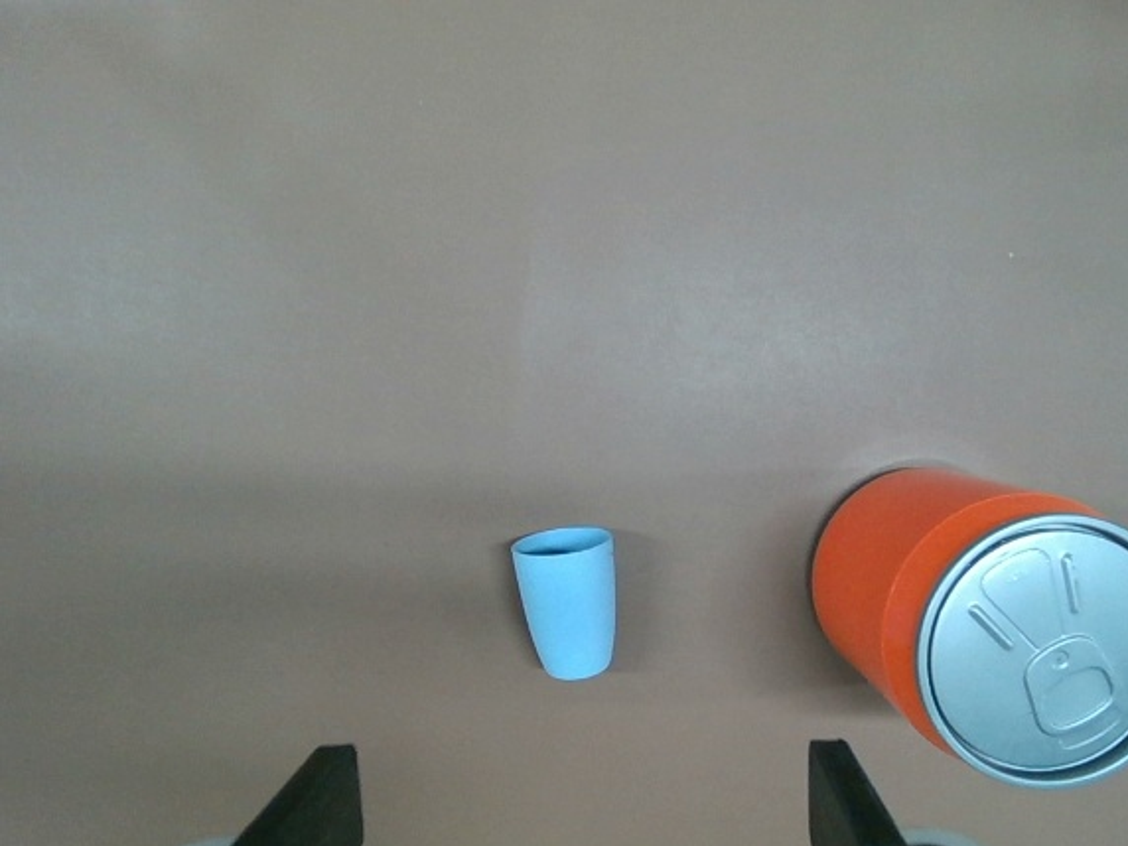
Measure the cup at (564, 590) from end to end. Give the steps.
True size ~ 11.7 cm
Edges: (560, 529), (570, 679)
Size in pixels = sqrt((570 - 560)**2 + (679 - 529)**2) = 150 px
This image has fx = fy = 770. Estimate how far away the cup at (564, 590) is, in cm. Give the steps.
Depth = focal length * true size / size in pixels = 770 * 11.7 / 150 = 60.1 cm
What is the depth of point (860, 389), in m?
0.612
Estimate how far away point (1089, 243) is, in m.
0.604
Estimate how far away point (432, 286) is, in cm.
59.2
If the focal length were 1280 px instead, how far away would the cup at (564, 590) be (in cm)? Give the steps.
Depth = focal length * true size / size in pixels = 1280 * 11.7 / 150 = 99.8 cm
